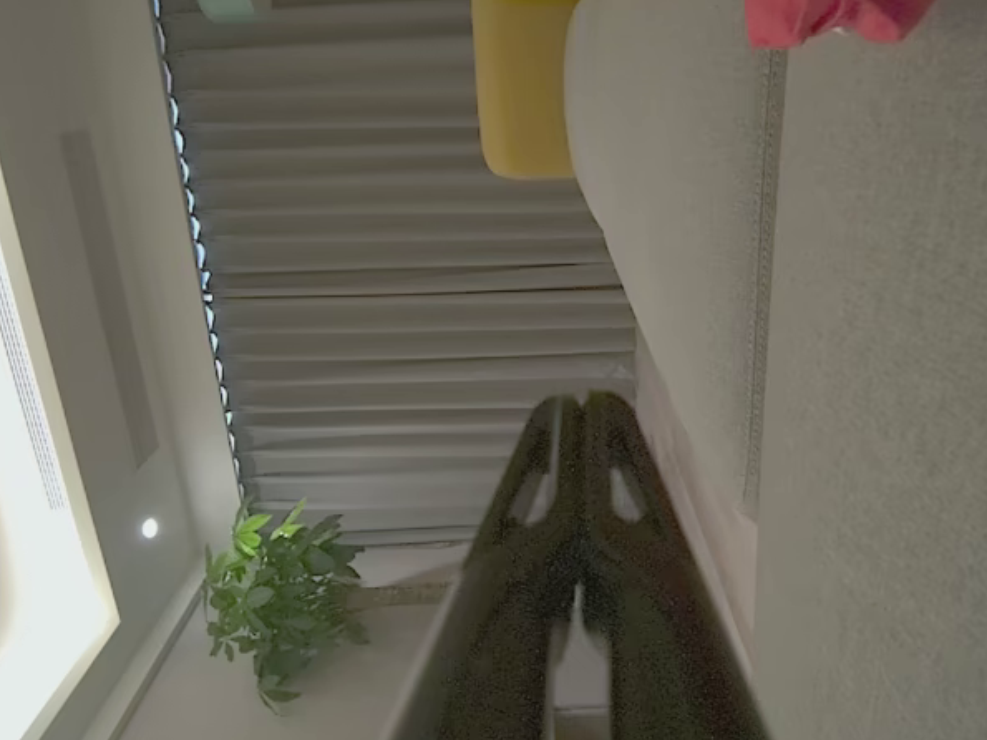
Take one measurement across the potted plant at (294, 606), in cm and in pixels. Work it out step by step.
Physical size ≈ 50.3 cm
Edges: (205, 615), (347, 601)
Size in pixels = √((347 - 205)² + (615 - 601)²) = 143 px
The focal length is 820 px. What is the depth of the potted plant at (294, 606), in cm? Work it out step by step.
Distance from the camera = focal length · physical size / size in pixels = 820 · 50.3 / 143 = 288.4 cm
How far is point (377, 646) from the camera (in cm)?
318.1
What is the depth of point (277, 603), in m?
3.004
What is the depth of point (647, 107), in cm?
99.5
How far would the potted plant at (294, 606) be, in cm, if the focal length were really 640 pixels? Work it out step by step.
Distance from the camera = focal length · physical size / size in pixels = 640 · 50.3 / 143 = 225.1 cm
